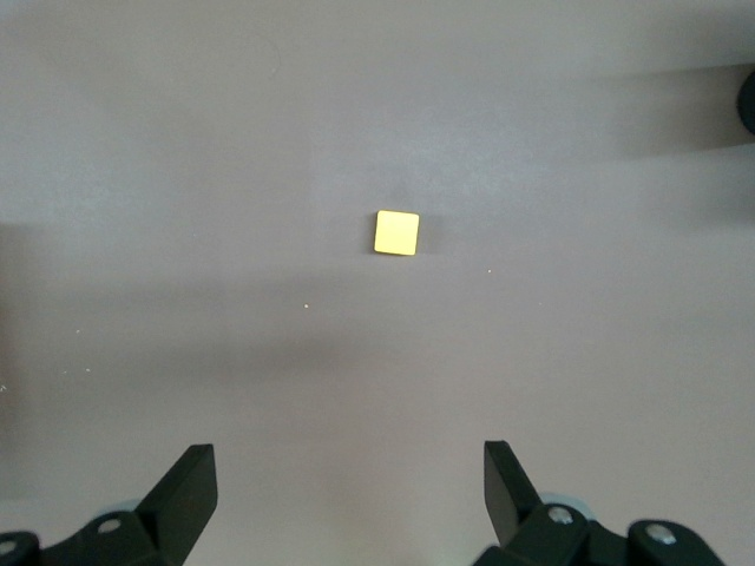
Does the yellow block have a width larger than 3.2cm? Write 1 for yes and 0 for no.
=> 1
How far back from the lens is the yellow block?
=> 55.5cm
